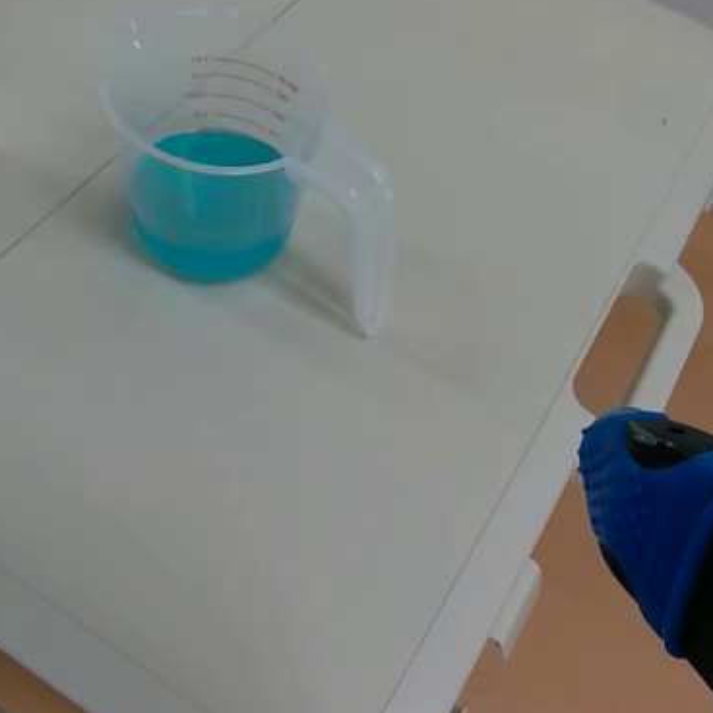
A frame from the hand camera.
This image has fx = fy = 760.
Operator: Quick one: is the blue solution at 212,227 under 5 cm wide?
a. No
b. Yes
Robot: a
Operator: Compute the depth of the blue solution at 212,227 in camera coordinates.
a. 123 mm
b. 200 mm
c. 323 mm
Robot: c
